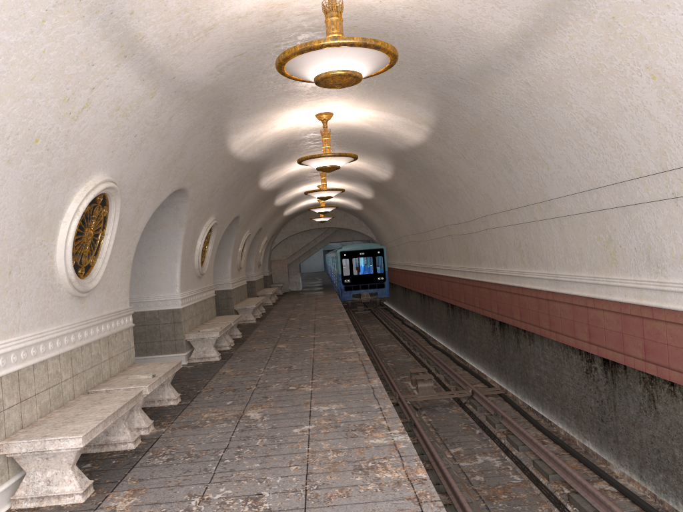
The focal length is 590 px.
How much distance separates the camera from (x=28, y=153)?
4.35 meters

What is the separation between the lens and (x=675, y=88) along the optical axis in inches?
170

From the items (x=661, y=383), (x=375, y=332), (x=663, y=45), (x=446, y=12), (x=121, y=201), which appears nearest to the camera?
(x=663, y=45)

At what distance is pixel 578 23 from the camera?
4596 mm

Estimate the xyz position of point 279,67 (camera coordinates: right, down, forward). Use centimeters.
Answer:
(-50, -152, 478)

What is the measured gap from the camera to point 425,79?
23.9 ft

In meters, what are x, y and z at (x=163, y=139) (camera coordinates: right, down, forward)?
(-2.04, -1.33, 6.75)

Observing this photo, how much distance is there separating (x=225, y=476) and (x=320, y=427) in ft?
4.41

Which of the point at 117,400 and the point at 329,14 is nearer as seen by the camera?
the point at 329,14

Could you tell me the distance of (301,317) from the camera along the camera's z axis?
16.8 meters

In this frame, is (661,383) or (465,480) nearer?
(661,383)

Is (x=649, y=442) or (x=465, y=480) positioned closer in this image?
(x=649, y=442)

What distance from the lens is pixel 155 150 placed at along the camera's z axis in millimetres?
6771

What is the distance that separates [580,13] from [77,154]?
13.9 ft

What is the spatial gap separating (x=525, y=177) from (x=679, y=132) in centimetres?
325

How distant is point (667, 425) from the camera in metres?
5.73

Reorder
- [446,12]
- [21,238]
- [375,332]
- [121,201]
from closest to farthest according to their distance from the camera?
[21,238] → [446,12] → [121,201] → [375,332]

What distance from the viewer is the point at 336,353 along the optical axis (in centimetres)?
1017

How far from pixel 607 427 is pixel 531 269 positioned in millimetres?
2555

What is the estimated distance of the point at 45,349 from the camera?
16.9 feet

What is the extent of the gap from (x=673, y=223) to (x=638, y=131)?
33.6 inches

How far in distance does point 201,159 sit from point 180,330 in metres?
3.24

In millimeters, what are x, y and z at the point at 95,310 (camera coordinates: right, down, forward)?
(-2654, 587, 6387)
